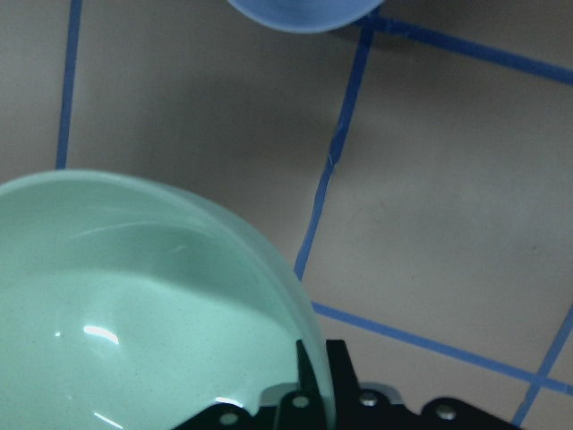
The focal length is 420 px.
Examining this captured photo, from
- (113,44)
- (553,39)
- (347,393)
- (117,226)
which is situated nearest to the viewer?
(347,393)

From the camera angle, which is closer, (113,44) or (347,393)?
(347,393)

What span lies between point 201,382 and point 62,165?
0.300 m

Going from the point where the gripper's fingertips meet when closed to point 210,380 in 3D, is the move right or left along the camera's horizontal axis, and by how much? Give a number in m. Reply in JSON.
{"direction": "left", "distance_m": 0.044}

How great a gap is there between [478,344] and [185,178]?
0.300m

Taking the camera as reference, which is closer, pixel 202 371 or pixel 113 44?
pixel 202 371

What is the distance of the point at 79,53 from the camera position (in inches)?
13.98

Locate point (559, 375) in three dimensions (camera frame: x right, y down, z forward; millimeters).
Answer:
(240, 142, 368)

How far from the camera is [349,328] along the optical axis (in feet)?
1.258

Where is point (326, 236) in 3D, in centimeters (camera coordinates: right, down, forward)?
(3.3, 1.7, 36.5)

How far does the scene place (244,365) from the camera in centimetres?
16.5

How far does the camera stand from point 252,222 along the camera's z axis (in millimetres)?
371

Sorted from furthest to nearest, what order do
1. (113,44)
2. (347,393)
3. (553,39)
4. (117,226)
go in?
(113,44) > (553,39) > (117,226) > (347,393)

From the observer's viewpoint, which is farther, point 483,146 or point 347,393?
point 483,146

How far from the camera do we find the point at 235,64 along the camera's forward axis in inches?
13.35

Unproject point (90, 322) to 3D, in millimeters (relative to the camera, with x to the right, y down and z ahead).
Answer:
(-79, 42, 166)

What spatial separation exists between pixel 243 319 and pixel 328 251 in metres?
0.211

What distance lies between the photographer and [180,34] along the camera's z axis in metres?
0.339

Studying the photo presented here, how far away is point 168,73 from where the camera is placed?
349 mm

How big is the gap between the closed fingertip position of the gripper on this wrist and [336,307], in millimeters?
224

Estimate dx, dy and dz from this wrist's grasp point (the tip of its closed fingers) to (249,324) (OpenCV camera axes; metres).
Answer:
(-0.028, -0.015, 0.004)

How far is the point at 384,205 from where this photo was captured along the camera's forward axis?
0.352m

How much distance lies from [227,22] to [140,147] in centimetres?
13.0

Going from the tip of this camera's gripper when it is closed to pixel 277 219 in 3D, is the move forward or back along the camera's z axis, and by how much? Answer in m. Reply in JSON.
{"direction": "forward", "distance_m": 0.207}

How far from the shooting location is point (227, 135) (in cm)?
35.5

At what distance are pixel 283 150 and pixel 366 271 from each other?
0.425 feet

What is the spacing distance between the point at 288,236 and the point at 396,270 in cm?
9.9
